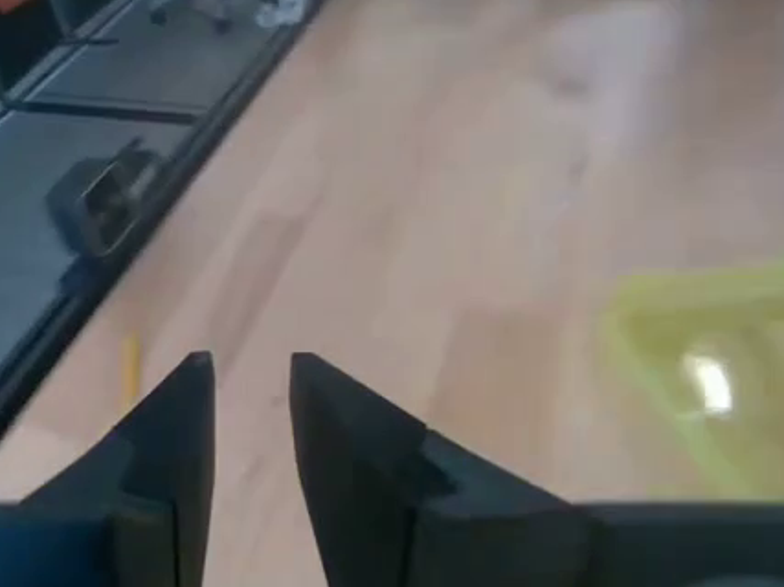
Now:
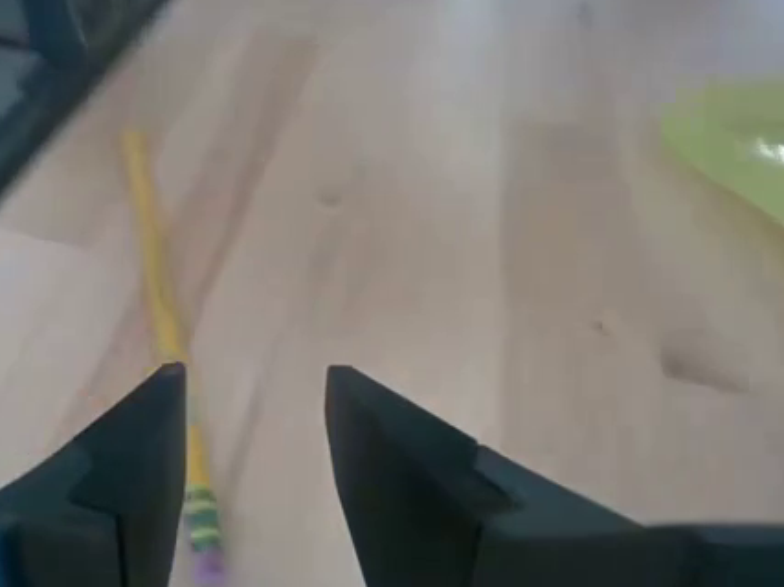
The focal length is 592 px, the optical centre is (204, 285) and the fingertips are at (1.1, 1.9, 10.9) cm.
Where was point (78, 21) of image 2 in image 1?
[94, 239]
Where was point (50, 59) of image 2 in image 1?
[83, 262]
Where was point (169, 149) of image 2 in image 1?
[167, 335]
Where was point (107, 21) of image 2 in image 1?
[125, 226]
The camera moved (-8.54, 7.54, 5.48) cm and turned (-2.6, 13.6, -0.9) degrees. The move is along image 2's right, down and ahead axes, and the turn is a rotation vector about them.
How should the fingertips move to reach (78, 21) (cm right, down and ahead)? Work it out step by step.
In image 1: (94, 239)
Lens distortion: small
Without the rotation = (94, 239) rotated by (2.6, -13.6, 0.9) degrees = (-61, 204)
Parallax in y = 204 - 21 = 183 px
Pixels from centre = 204 - 285 = -81 px
Depth = (focal length * move down - pixels from centre * move ahead) / parallax = (592 * 7.54 - (-81) * 5.48) / 183 = (4463.68 - (-443.88)) / 183 = 4907.56 / 183 = 26.8 cm
Right of the camera ~ -5.8 cm
Down from the camera ~ -12.1 cm
Offset = (right, down, depth) - fingertips = (-5.8, -12.1, 26.8) - (1.1, 1.9, 10.9) = (-6.9, -14.0, 15.9) cm
Would closing now pinch that exact spot? no
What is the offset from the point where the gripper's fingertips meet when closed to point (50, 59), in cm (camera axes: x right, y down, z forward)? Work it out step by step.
In image 1: (83, 262)
Lens distortion: small
Without the rotation = (83, 262) rotated by (2.6, -13.6, 0.9) degrees = (-74, 229)
Parallax in y = 229 - 59 = 170 px
Pixels from centre = 229 - 285 = -56 px
Depth = (focal length * move down - pixels from centre * move ahead) / parallax = (592 * 7.54 - (-56) * 5.48) / 170 = (4463.68 - (-306.88)) / 170 = 4770.56 / 170 = 28.1 cm
Right of the camera = (x - centre x) * depth / focal length = (50 - 204) * 28.1 / 592 = -7.3 cm
Down from the camera = (y - centre y) * depth / focal length = (59 - 285) * 28.1 / 592 = -10.7 cm
Offset = (right, down, depth) - fingertips = (-7.3, -10.7, 28.1) - (1.1, 1.9, 10.9) = (-8.4, -12.6, 17.2) cm
Would closing now pinch that exact spot? no
